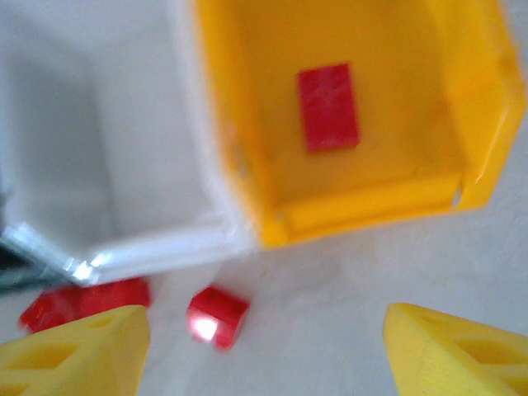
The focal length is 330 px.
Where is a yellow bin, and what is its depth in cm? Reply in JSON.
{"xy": [439, 82], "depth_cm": 16.4}
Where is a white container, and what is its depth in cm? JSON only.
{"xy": [116, 193], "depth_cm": 23.8}
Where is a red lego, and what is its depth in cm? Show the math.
Location: (325, 87)
Edges: (321, 68), (334, 149)
Apparent size = sqrt((334 - 321)^2 + (149 - 68)^2) = 82 px
True size ≈ 4.6 cm
Distance from the camera = focal length * true size / apparent size = 330 * 4.6 / 82 = 18.5 cm
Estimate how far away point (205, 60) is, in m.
0.145
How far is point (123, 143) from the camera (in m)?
0.237
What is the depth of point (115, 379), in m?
0.074
